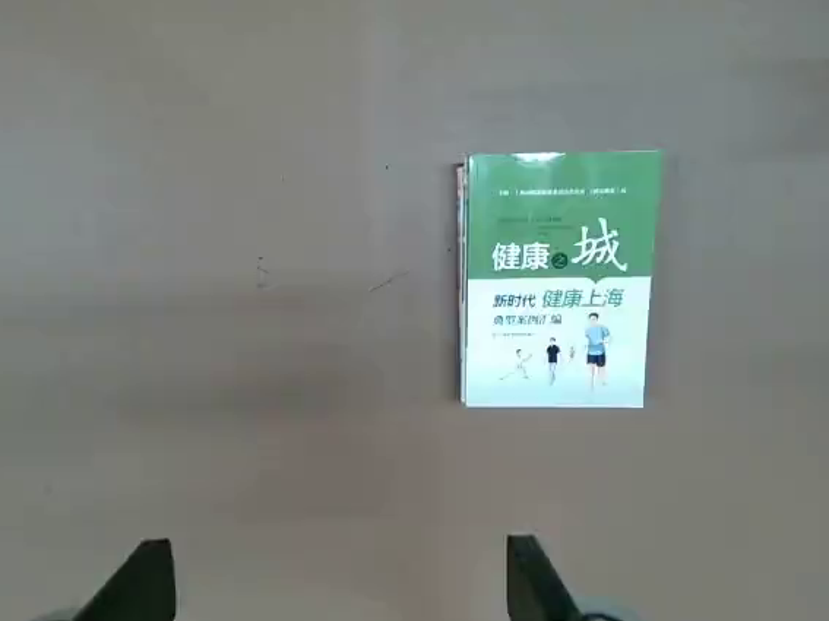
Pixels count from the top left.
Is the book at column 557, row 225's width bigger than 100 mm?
yes
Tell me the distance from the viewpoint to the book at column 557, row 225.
51.9 cm
